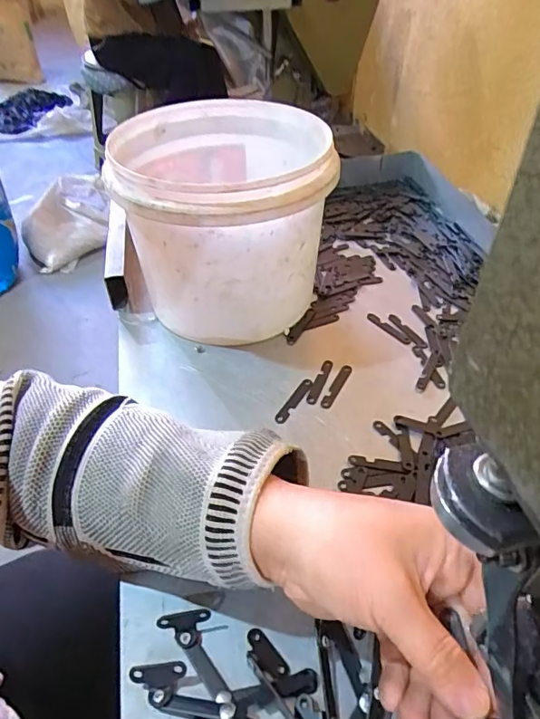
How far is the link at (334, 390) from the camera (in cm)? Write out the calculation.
Edge pixels: (349, 365), (323, 408)
True size ≈ 4.2 cm
Size in the image = √((349 − 323)² + (408 − 365)²) = 50 px
Focal length ≈ 510 px
Distance from the camera = focal length × true size / size in the image = 510 × 4.2 / 50 = 42.8 cm
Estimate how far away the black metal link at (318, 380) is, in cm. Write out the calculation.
Edge pixels: (329, 360), (308, 404)
True size ≈ 4.1 cm
Size in the image = √((329 − 308)² + (404 − 360)²) = 49 px
Distance from the camera = focal length × true size / size in the image = 510 × 4.1 / 49 = 42.7 cm
